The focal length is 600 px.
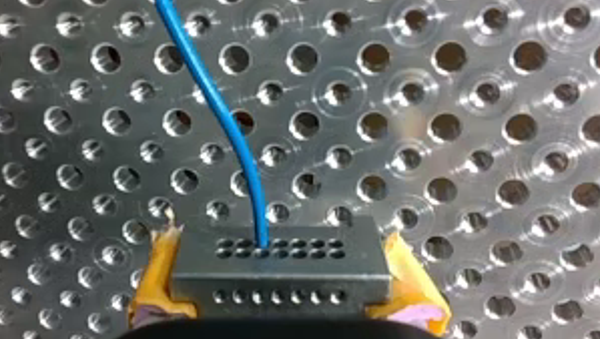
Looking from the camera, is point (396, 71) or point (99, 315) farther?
point (99, 315)

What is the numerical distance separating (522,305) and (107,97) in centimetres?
14.6

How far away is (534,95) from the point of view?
168 mm

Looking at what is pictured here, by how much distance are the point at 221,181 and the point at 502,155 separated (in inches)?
3.34

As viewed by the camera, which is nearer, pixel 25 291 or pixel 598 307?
pixel 598 307

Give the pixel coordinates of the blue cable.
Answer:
(201, 75)

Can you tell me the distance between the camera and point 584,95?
16.7 cm

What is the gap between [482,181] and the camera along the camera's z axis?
18.1 cm

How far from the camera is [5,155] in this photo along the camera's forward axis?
0.656 feet

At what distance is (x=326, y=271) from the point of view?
114 mm

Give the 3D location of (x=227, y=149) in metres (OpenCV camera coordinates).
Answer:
(-0.023, -0.006, 0.187)

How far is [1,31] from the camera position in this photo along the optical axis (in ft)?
0.60

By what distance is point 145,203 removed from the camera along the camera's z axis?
20.0 centimetres

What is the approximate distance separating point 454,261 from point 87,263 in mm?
126

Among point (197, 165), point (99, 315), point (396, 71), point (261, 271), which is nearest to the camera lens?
point (261, 271)

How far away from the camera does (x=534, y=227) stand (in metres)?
0.18

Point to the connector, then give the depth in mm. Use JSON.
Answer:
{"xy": [281, 269], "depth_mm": 114}

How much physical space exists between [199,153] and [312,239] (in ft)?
0.25

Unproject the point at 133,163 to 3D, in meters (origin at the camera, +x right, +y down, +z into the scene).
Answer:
(-0.054, -0.002, 0.194)
